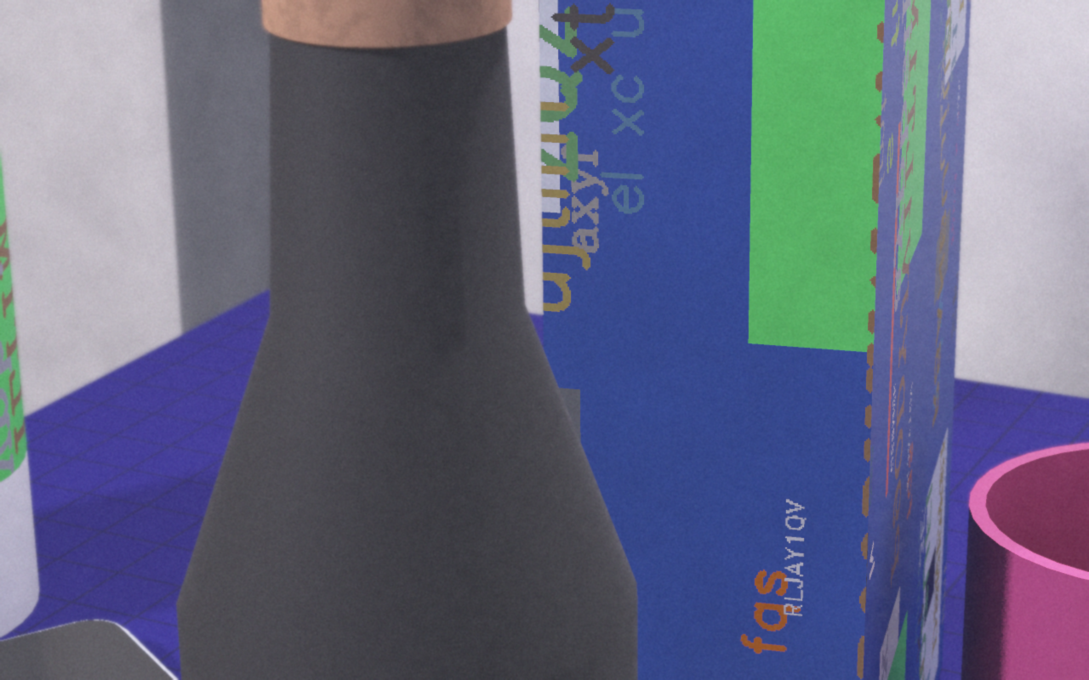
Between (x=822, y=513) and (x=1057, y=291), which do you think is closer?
(x=822, y=513)

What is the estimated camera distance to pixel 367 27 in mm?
288

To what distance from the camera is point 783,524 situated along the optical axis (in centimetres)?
43.6

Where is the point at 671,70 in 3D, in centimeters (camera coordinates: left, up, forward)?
(-2.1, 4.4, 41.5)

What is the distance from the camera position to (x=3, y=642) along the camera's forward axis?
60.9cm

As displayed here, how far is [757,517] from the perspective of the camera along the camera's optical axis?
43.7cm

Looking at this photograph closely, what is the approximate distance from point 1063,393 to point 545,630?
0.576 m

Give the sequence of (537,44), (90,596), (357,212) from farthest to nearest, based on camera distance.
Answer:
(537,44) → (90,596) → (357,212)

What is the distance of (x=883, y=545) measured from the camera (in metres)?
0.459

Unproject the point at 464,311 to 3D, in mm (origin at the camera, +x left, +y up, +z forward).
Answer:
(10, 3, 301)

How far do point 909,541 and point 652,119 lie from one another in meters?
0.130

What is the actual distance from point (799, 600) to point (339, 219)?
17.0 centimetres

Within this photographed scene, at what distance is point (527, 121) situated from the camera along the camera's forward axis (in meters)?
0.919

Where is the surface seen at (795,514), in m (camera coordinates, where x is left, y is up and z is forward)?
(-0.043, -0.030, 0.435)

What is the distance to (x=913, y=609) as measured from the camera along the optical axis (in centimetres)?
52.4

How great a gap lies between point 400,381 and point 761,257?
13.4cm

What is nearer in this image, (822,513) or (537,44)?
(822,513)

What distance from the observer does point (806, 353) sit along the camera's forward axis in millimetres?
425

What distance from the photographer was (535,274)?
937 millimetres

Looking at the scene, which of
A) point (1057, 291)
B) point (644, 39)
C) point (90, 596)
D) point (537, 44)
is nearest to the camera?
point (644, 39)

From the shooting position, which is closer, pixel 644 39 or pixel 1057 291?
pixel 644 39

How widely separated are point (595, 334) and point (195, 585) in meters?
0.131

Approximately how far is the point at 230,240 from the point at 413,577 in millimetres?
1330
